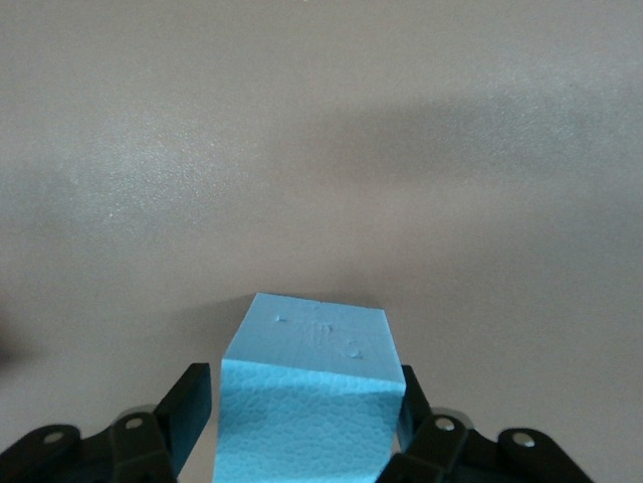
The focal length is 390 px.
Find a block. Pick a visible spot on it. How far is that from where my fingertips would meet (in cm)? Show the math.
Where the fingertips would meet: pixel (300, 393), depth ≈ 16.4 cm
Block: pixel (313, 386), depth ≈ 12.4 cm
Ahead = object depth - fingertip depth = 12.4 - 16.4 = -4.0 cm
Right of the fingertips ≈ 0.7 cm
Down from the fingertips ≈ -1.7 cm
Straight-line distance = √(ahead² + right² + down²) = √((-4.0)² + 0.7² + (-1.7)²) = 4.4 cm
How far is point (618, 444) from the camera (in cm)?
19.6
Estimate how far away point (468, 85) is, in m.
0.16
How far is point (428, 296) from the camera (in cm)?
18.1
